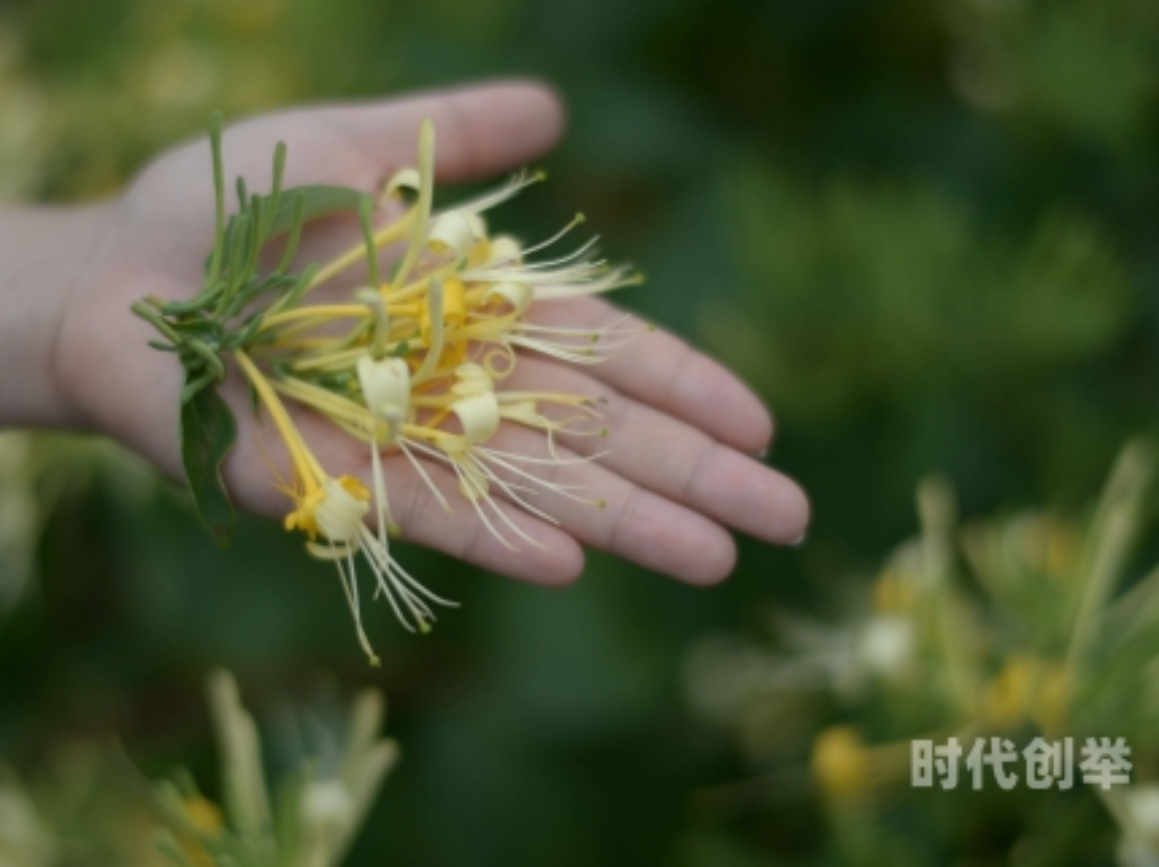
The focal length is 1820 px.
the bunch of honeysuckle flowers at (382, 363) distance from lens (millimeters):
385
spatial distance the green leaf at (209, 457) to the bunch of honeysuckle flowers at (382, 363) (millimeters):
51
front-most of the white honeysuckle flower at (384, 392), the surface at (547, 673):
white honeysuckle flower at (384, 392)
